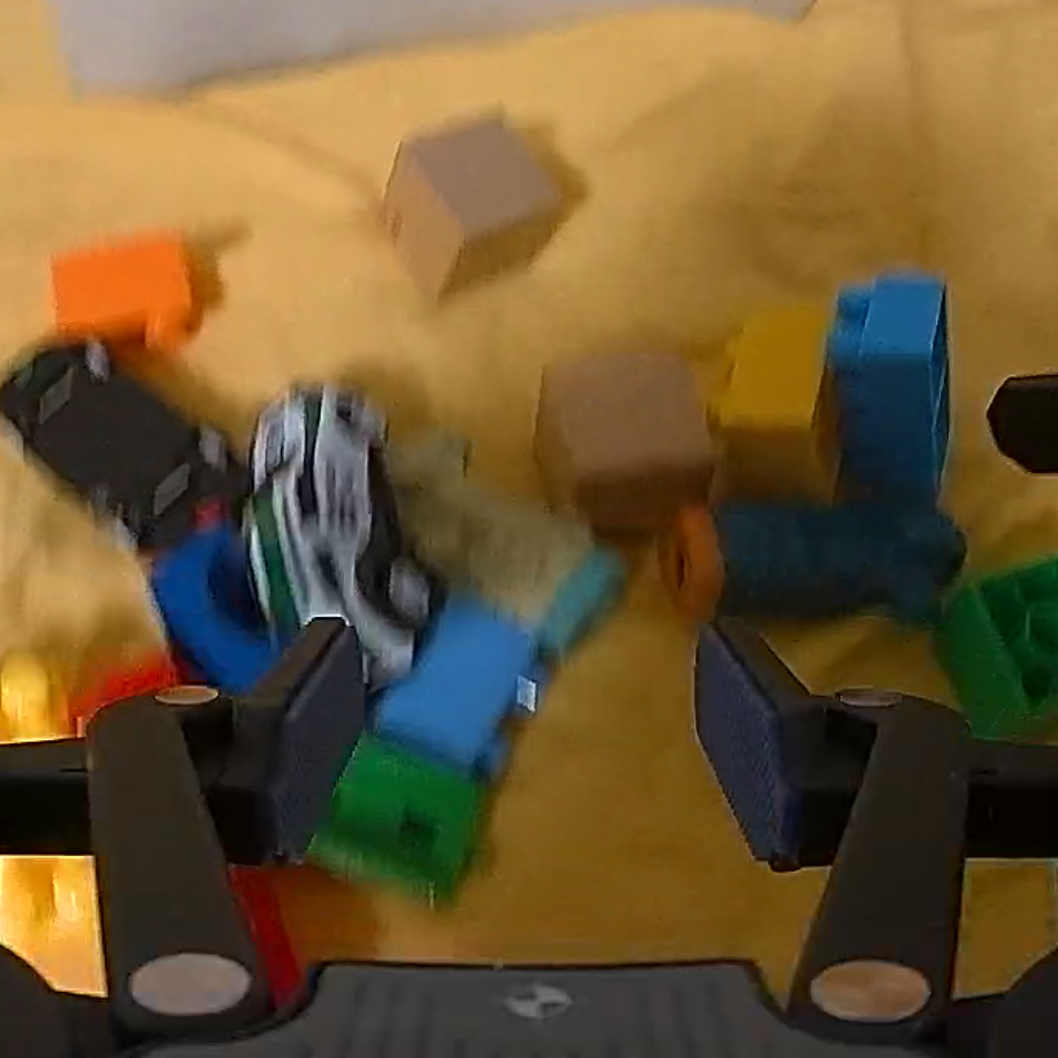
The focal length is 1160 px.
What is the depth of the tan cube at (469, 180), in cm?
26.9
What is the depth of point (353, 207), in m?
0.279
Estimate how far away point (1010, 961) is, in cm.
18.1
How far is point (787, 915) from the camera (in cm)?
18.6
